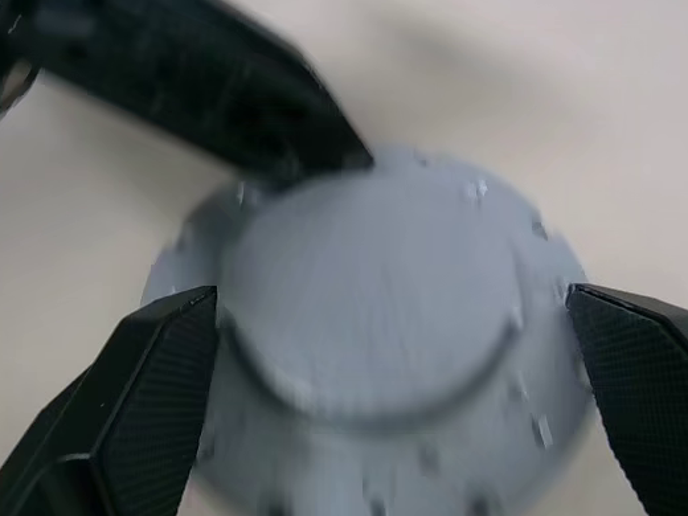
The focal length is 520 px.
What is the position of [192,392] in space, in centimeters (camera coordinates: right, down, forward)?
(-2.4, 2.1, 8.1)

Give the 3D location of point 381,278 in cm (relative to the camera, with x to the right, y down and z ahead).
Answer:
(0.7, 0.4, 10.0)

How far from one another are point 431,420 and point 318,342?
0.076ft

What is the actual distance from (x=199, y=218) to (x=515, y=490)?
8.0cm

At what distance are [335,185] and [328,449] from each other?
0.183 feet

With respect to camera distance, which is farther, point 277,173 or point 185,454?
point 277,173

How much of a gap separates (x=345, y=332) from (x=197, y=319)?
26 mm

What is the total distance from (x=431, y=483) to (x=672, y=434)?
1.40 inches

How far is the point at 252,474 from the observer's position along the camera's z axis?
3.41 inches

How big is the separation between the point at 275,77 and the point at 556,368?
0.074 meters

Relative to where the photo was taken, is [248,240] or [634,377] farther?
[248,240]

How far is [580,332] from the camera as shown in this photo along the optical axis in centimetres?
9.6

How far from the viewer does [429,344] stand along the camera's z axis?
9.2 centimetres

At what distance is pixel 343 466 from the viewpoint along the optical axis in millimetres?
85

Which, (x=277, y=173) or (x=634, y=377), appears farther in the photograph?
(x=277, y=173)

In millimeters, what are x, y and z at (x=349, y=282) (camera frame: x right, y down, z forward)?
(1, 5, 100)

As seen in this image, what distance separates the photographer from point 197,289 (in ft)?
0.306

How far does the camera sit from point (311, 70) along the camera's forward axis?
0.351 ft

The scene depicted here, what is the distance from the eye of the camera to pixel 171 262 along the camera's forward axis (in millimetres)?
108

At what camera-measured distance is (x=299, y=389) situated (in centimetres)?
8.9

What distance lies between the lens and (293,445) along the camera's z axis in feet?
0.288
